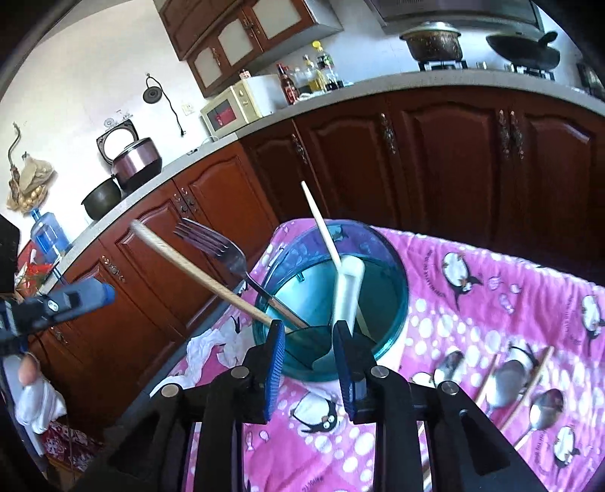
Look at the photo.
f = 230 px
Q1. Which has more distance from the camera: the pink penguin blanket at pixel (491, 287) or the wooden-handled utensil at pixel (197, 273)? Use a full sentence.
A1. Of the wooden-handled utensil at pixel (197, 273) and the pink penguin blanket at pixel (491, 287), the one with the larger depth is the pink penguin blanket.

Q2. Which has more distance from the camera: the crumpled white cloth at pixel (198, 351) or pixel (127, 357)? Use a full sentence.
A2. Of pixel (127, 357) and the crumpled white cloth at pixel (198, 351), the one with the larger depth is pixel (127, 357).

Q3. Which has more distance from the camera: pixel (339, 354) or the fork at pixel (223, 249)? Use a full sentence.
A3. Of the fork at pixel (223, 249) and pixel (339, 354), the one with the larger depth is the fork at pixel (223, 249).

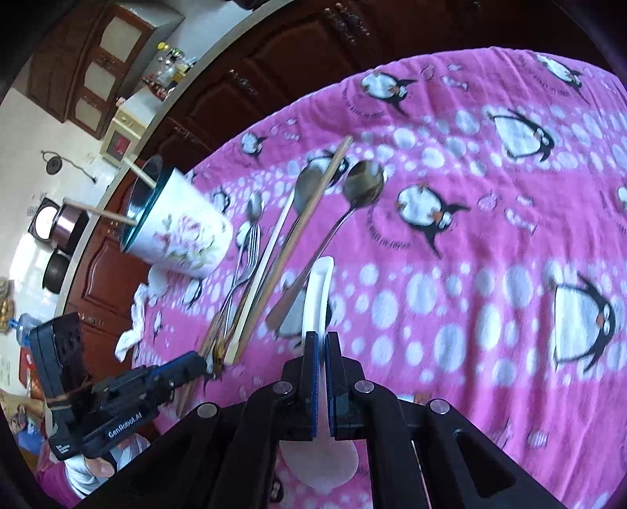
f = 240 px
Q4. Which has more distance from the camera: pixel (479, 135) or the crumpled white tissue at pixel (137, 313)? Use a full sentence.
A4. Of the crumpled white tissue at pixel (137, 313) and pixel (479, 135), the one with the larger depth is the crumpled white tissue at pixel (137, 313).

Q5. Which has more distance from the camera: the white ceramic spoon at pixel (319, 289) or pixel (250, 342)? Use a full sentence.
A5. Of pixel (250, 342) and the white ceramic spoon at pixel (319, 289), the one with the larger depth is pixel (250, 342).

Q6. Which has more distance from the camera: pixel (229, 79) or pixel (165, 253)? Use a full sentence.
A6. Of pixel (165, 253) and pixel (229, 79), the one with the larger depth is pixel (229, 79).

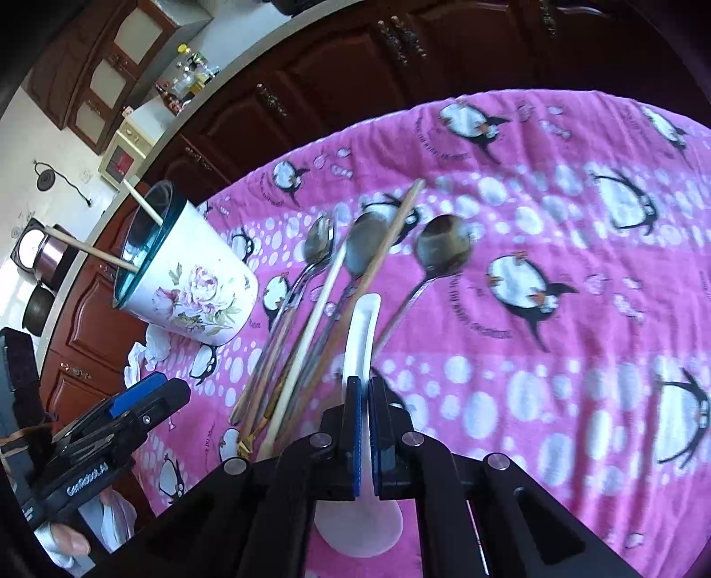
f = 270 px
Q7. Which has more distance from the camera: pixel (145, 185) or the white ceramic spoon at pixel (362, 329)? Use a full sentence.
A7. Of the white ceramic spoon at pixel (362, 329) and pixel (145, 185), the one with the larger depth is pixel (145, 185).

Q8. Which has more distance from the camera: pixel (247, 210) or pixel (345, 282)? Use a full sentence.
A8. Of pixel (345, 282) and pixel (247, 210), the one with the larger depth is pixel (247, 210).

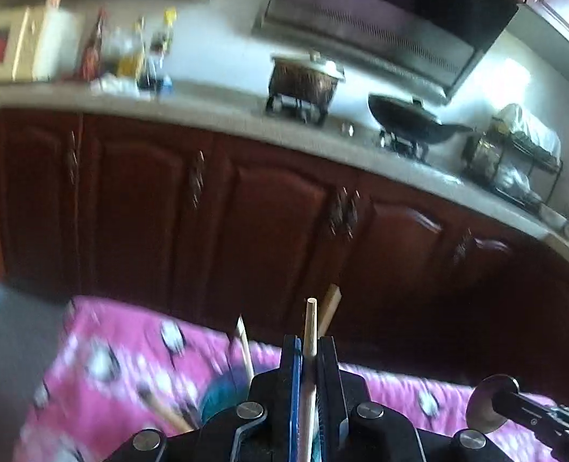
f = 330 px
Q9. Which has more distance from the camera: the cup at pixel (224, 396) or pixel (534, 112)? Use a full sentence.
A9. Of pixel (534, 112) and the cup at pixel (224, 396), the one with the larger depth is pixel (534, 112).

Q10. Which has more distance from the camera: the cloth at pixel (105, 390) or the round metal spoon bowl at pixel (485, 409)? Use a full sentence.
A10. Of the round metal spoon bowl at pixel (485, 409) and the cloth at pixel (105, 390), the one with the larger depth is the cloth.

